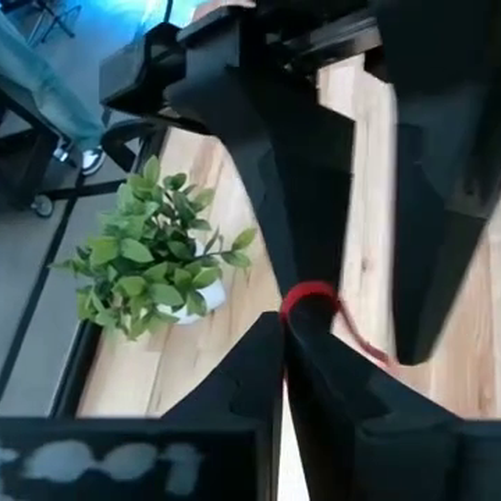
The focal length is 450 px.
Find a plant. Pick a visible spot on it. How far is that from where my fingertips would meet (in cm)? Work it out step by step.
Where the fingertips would meet: at (288, 334), depth ≈ 11.0 cm
Plant: at (142, 269), depth ≈ 35.6 cm
Ahead = object depth − fingertip depth = 35.6 − 11.0 = 24.6 cm
Right of the fingertips ≈ -9.2 cm
Down from the fingertips ≈ -0.8 cm
Distance = √(ahead² + right² + down²) = √(24.6² + (-9.2)² + (-0.8)²) = 26.3 cm
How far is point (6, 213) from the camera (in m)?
2.505
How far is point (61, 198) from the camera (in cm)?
231.4
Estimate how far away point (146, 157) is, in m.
0.628
